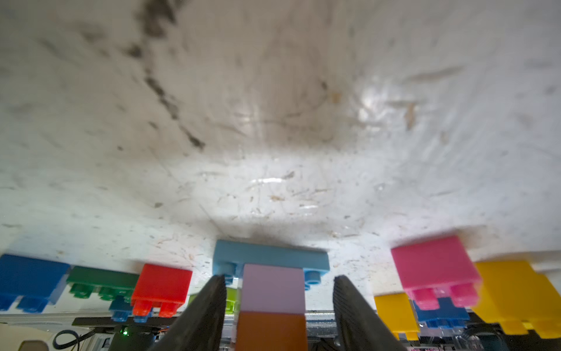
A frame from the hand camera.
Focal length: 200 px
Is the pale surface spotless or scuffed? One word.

Scuffed

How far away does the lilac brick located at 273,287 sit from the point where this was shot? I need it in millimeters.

95

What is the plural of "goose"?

The plural of "goose" is "geese".

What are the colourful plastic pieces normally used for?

They are normally joined together to build toy structures.

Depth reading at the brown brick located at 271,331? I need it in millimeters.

86

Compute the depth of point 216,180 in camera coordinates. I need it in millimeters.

65

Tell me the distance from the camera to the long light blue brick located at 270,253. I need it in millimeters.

103

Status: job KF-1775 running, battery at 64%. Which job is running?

The running job is KF-1775.

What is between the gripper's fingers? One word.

Bricks

